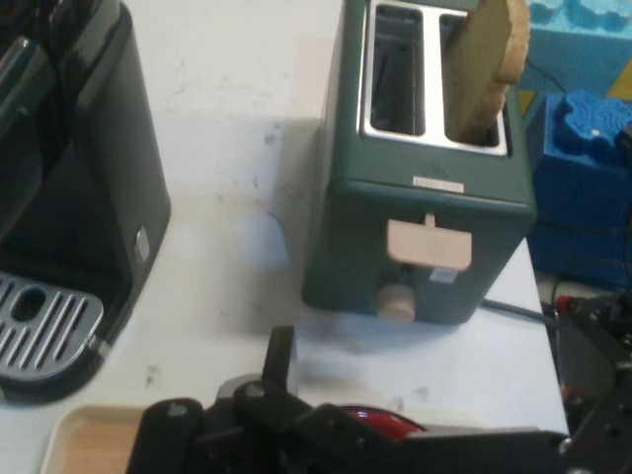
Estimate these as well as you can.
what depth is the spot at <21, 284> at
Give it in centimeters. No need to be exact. Depth: 43 centimeters.
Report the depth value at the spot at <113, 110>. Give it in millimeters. That's 350 millimeters.
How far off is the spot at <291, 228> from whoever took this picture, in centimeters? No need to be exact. Somewhere near 51 centimeters.
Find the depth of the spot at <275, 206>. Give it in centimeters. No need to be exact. It's about 52 centimeters away.
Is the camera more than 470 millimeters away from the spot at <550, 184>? yes
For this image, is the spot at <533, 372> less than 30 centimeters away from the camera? no
